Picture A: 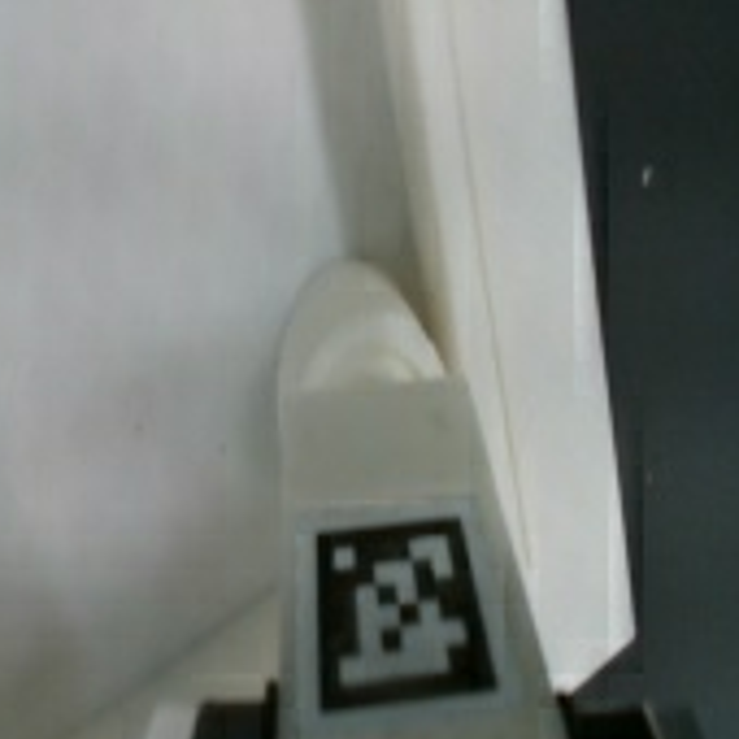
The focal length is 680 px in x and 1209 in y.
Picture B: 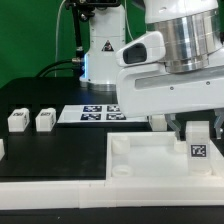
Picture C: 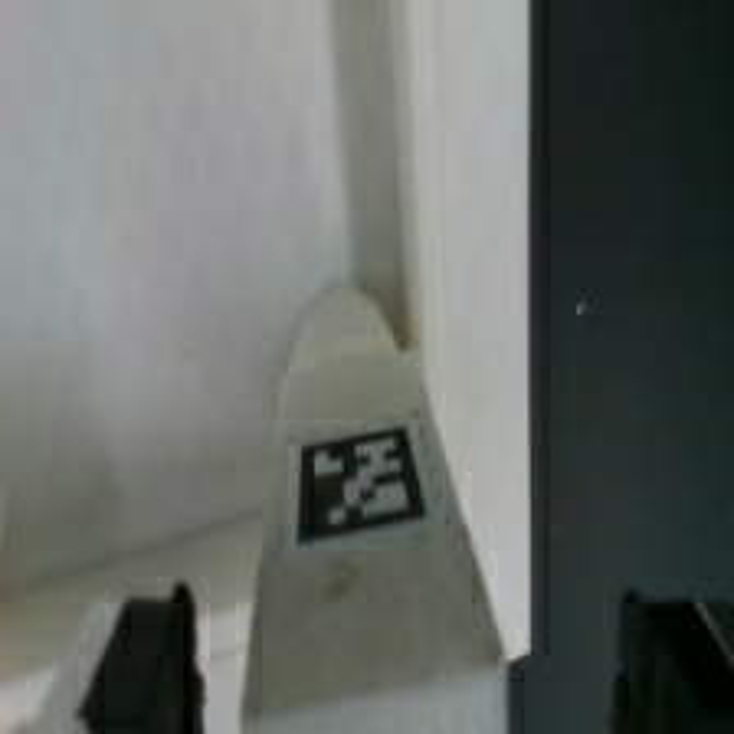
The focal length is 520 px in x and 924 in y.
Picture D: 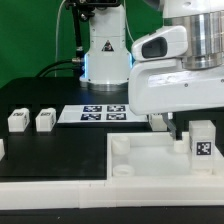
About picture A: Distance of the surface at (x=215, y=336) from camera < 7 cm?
No
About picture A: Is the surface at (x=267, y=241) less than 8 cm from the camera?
No
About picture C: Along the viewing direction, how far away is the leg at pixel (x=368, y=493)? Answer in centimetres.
Around 9.0 cm
